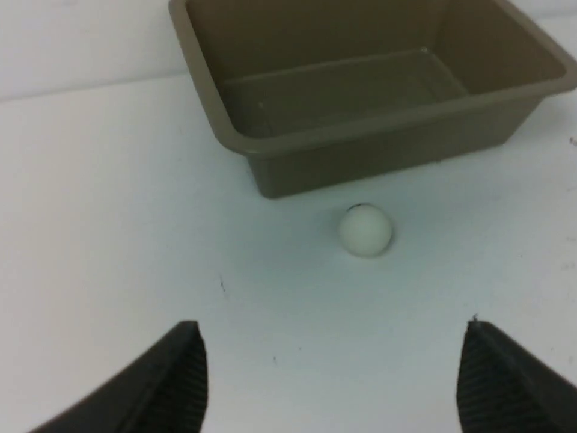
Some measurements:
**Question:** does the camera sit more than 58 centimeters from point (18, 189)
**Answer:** No

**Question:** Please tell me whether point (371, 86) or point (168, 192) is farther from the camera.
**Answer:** point (371, 86)

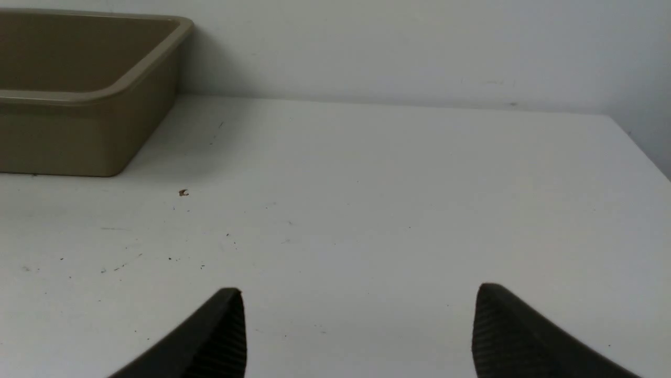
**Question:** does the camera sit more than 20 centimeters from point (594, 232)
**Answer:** Yes

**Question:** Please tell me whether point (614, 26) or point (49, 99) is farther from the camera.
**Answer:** point (614, 26)

